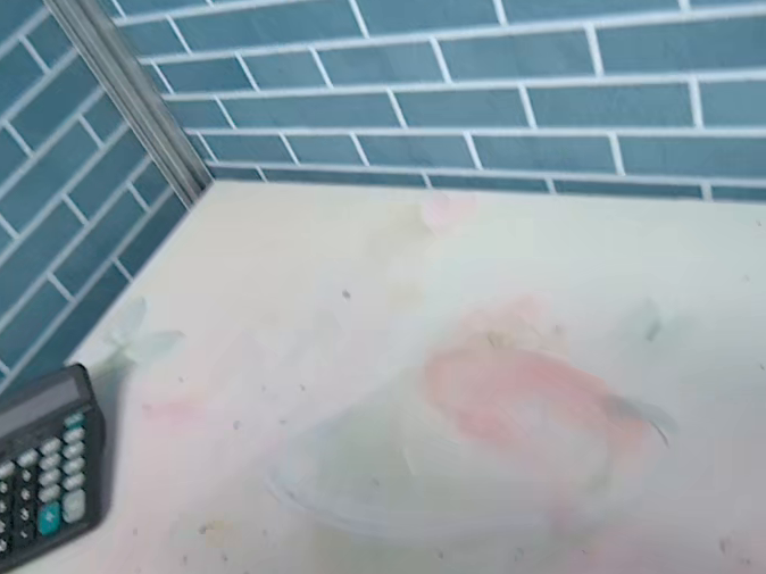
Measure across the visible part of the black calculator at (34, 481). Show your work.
Real span ~ 15.0 cm
Edges: (32, 559), (37, 379)
Span in the image = sqrt((37 - 32)**2 + (559 - 379)**2) = 180 px
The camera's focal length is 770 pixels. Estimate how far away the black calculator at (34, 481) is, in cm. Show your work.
Distance from the camera = focal length * real span / span in the image = 770 * 15.0 / 180 = 64.2 cm
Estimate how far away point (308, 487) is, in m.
0.522
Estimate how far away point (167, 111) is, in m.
0.815
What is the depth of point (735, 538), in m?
0.396
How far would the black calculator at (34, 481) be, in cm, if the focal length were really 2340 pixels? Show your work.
Distance from the camera = focal length * real span / span in the image = 2340 * 15.0 / 180 = 195.0 cm
